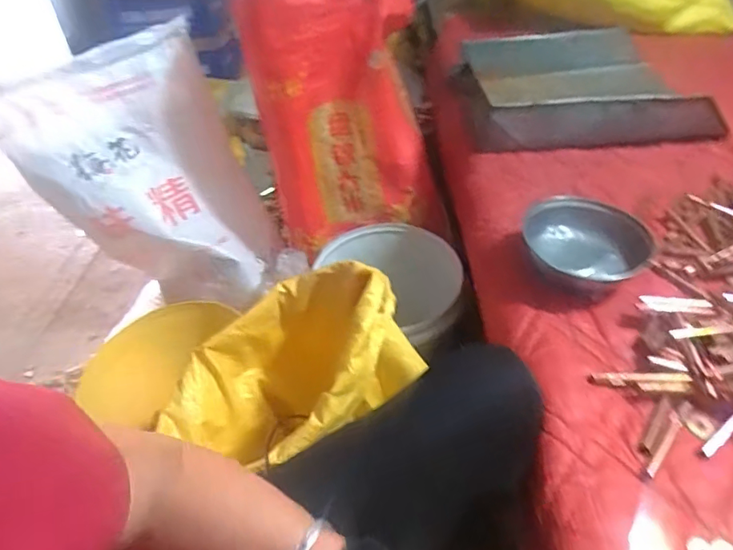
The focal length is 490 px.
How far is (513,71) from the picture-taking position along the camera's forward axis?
3.309 ft

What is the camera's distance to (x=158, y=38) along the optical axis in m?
0.837

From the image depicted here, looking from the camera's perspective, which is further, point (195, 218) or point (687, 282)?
point (195, 218)

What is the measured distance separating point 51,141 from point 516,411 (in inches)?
35.02

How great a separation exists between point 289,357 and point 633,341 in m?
0.452

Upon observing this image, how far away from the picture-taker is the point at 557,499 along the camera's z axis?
1.352ft

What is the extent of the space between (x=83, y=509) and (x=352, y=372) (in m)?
0.308

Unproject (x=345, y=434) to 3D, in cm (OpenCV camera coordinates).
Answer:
(-1.9, 14.1, 45.0)

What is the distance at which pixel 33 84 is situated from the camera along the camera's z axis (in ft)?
2.718

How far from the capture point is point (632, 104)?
2.381 feet

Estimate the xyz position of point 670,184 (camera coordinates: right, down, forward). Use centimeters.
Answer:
(45.2, -13.6, 72.2)

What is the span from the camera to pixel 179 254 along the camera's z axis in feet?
3.340

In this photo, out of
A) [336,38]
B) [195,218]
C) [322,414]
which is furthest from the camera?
[195,218]

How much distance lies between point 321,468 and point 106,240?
0.751 m

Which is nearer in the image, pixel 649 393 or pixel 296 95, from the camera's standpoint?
pixel 649 393

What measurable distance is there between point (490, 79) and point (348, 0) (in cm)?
43.7

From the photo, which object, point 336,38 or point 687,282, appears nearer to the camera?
point 687,282

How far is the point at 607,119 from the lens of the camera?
0.741 m

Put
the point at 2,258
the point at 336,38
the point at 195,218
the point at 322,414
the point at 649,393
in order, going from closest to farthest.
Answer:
the point at 649,393, the point at 322,414, the point at 336,38, the point at 195,218, the point at 2,258

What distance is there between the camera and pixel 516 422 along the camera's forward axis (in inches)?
17.45

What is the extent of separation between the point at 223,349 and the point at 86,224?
0.461 metres

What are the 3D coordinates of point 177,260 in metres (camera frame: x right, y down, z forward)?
(-0.400, -0.032, 1.050)

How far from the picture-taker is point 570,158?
2.533 ft
